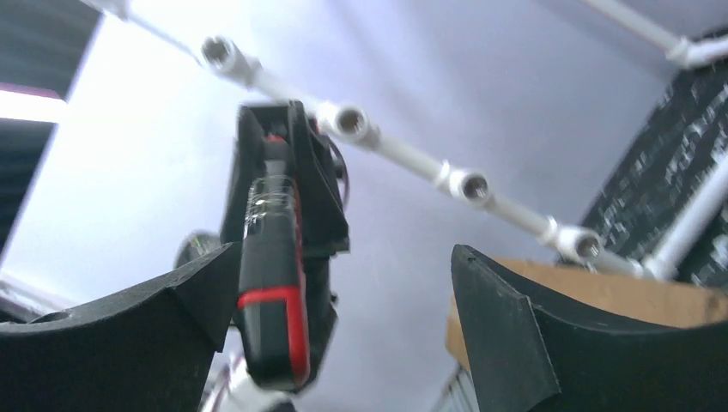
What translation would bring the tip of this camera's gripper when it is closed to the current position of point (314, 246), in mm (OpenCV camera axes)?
(-20, 3, 59)

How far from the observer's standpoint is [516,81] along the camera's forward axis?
68.6 cm

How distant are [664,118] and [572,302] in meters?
0.708

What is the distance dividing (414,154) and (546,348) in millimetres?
354

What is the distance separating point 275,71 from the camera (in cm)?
68.3

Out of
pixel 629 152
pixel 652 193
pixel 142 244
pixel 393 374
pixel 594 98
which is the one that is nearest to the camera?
pixel 652 193

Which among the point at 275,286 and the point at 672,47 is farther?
the point at 672,47

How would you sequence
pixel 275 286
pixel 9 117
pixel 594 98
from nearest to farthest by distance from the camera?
pixel 275 286, pixel 594 98, pixel 9 117

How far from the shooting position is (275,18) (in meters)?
0.666

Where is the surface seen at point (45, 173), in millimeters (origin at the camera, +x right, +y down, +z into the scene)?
(-620, -70, 713)

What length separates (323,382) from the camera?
79.6 centimetres

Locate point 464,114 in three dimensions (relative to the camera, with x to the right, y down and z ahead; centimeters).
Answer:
(18.8, -17.9, 69.7)

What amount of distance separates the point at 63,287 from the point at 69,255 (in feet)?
0.241

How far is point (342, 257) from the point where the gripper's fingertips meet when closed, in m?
0.602

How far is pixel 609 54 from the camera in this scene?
0.677 m

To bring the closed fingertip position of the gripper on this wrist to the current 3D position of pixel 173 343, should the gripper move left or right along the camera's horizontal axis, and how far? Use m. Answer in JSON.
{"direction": "left", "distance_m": 0.041}

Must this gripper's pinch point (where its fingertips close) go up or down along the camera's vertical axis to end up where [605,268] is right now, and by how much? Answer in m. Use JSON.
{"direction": "down", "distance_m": 0.054}

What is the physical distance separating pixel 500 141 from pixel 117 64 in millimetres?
729

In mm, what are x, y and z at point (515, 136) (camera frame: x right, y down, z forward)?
(287, -139, 704)

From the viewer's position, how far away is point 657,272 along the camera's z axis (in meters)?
0.450

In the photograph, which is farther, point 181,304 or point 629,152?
point 629,152

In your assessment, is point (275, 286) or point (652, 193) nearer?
point (275, 286)

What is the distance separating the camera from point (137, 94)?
688mm

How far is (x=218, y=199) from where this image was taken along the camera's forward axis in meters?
0.724

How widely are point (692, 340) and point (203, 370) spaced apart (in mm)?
117

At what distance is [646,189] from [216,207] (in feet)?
2.436

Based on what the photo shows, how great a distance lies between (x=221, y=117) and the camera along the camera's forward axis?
0.697 metres
